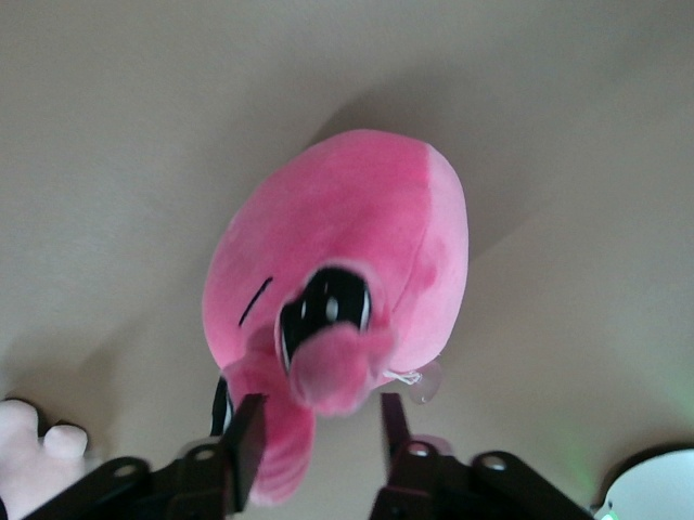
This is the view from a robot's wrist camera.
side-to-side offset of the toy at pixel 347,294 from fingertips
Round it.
1 cm right.
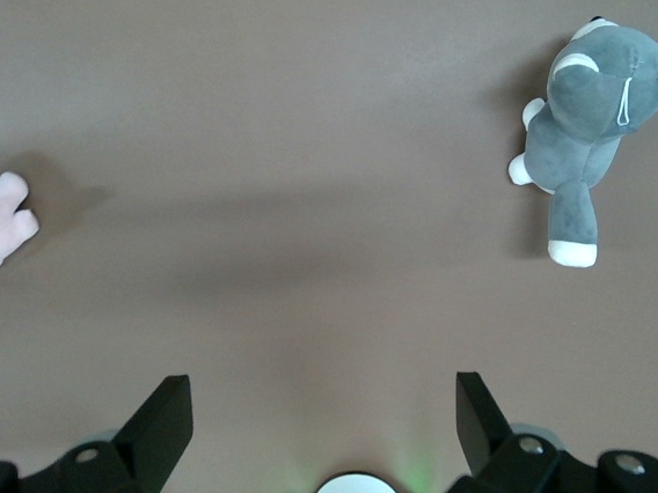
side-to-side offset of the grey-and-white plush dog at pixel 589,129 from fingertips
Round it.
26 cm right.
